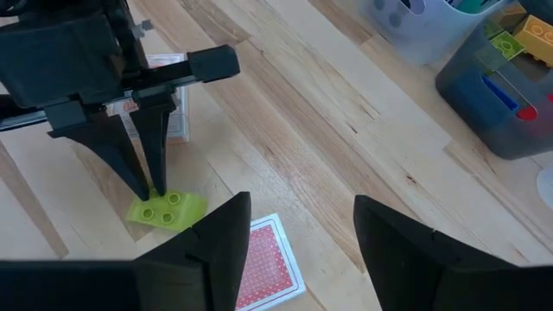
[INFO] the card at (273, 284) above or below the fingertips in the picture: below
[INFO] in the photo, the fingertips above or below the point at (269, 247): above
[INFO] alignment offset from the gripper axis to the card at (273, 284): left by 1.4 cm and down by 11.5 cm
